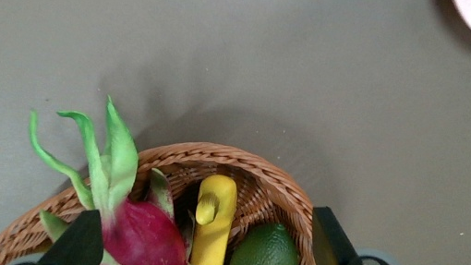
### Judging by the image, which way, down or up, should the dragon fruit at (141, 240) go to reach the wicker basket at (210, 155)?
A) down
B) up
B

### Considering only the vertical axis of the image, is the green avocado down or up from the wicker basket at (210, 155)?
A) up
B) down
B

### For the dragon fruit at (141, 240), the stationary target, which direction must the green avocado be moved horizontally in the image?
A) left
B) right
A

